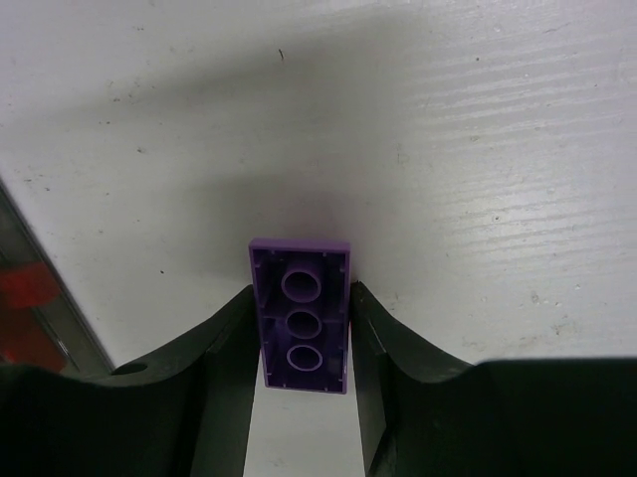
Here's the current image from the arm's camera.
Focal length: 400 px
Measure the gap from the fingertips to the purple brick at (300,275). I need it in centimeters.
1.6

